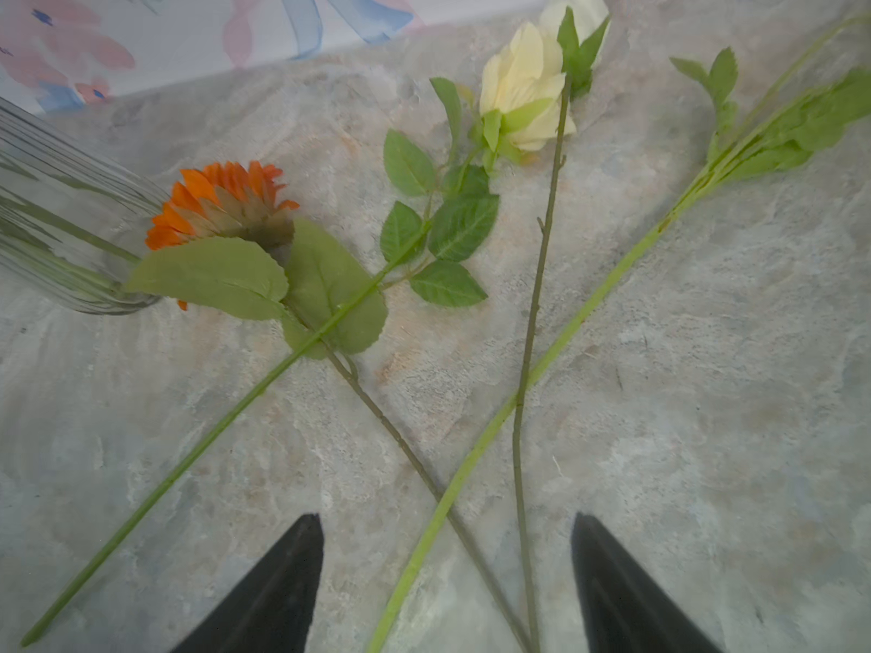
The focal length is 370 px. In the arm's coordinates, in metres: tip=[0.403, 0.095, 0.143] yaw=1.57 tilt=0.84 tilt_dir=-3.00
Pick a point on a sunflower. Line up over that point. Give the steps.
Sunflower: pixel (223, 197)
Where the gripper would land: (486, 503)
Error right in the picture ≈ -0.160 m
Error up in the picture ≈ 0.169 m
Picture right, in the arm's axes = (cos(yaw), sin(yaw)) = (cos(1.57), sin(1.57)) = (0.001, 1.000)
Picture up, in the arm's axes = (-sin(yaw), cos(yaw)) = (-1.000, 0.001)
Move = error right · picture right + error up · picture up = -0.160 · (0.001, 1.000) + 0.169 · (-1.000, 0.001) = (-0.169, -0.160) m
Goal = tip + move = (0.403, 0.095) + (-0.169, -0.160) = (0.234, -0.065) m
Length of the move = √((-0.169)² + (-0.160)²) = 0.233 m
Lined up before the move (within 0.02 m)? 0.233 ≥ 0.02, so no
